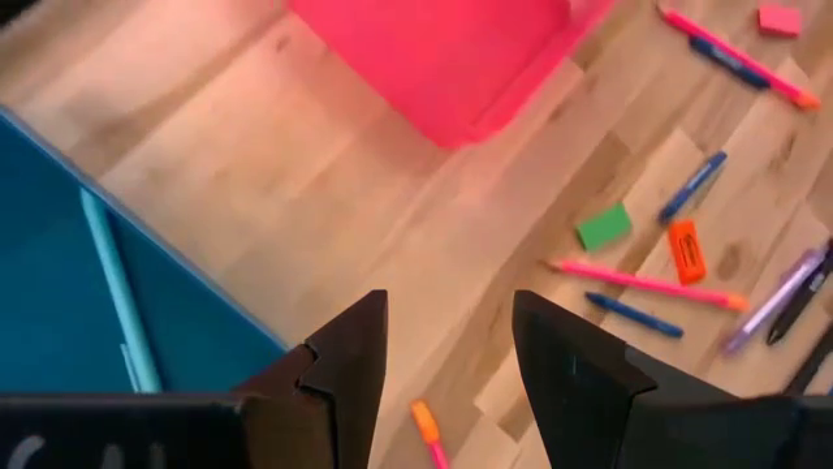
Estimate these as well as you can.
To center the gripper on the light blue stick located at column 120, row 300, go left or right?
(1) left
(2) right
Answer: 1
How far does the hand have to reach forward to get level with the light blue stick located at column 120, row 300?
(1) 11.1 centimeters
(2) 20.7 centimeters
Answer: 1
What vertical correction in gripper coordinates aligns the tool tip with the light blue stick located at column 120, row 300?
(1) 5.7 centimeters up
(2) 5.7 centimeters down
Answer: 2
